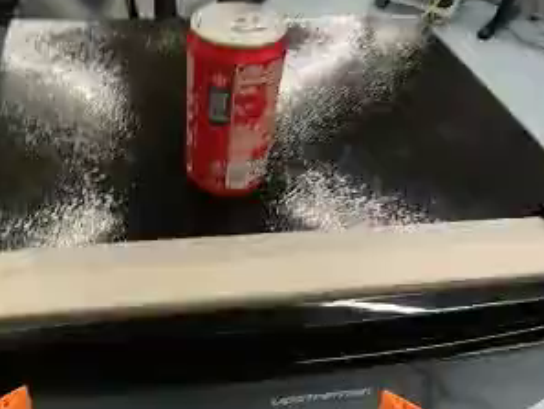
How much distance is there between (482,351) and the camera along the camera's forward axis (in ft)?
0.946

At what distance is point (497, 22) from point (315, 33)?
2.754m

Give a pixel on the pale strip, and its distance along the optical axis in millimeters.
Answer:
(261, 272), 276 millimeters

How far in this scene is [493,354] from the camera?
0.294 metres

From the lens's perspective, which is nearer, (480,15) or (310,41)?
(310,41)

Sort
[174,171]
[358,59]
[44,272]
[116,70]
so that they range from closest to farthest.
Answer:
[44,272] < [174,171] < [116,70] < [358,59]

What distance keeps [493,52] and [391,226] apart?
2.791 metres

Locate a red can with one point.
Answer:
[237,110]

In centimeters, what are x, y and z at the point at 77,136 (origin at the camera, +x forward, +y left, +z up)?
(36.4, 16.1, 5.7)

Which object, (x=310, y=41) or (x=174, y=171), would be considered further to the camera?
(x=310, y=41)

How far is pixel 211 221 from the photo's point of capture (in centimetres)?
31.0

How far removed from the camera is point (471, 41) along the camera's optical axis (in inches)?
112.48

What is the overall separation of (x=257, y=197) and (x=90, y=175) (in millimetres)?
128

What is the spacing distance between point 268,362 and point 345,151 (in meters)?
0.205

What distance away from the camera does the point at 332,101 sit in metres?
0.453

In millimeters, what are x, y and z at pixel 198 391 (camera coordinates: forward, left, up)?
(241, 42, -109)

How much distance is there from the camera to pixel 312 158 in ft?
1.251

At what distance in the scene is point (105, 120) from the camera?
0.387 metres

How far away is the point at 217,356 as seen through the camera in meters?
0.244
